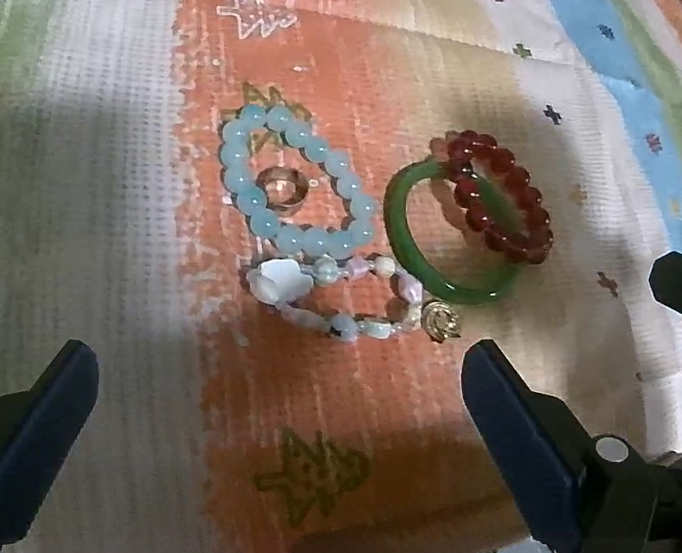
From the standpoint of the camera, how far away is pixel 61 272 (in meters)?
0.152

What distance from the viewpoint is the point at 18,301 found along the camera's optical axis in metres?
0.142

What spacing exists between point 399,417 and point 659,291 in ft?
0.352

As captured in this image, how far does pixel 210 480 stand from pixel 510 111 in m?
0.253

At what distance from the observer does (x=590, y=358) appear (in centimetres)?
23.2

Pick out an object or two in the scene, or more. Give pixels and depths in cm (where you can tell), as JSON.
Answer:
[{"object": "green bangle", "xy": [402, 239]}, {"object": "dark red bead bracelet", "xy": [506, 219]}, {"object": "pale blue bead bracelet", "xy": [246, 200]}, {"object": "white-pink bead bracelet", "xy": [335, 319]}, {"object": "cloth", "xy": [30, 88], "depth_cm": 16.5}]

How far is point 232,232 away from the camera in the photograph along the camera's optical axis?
18.2 centimetres

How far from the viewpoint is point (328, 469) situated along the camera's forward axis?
167 mm

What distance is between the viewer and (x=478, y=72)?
275mm

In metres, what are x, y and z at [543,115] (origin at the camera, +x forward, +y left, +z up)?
(0.284, -0.133, 0.098)

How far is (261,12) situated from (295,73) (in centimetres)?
4.5

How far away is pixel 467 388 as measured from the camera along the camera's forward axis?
0.375 ft

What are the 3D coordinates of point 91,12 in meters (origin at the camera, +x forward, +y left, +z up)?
(0.188, 0.118, 0.125)

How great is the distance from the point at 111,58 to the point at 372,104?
0.128 m

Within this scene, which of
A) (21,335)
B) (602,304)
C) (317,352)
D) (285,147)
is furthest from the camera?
(602,304)

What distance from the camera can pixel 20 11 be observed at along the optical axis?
173 mm

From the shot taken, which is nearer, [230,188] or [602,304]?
[230,188]

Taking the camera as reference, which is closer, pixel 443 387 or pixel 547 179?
pixel 443 387
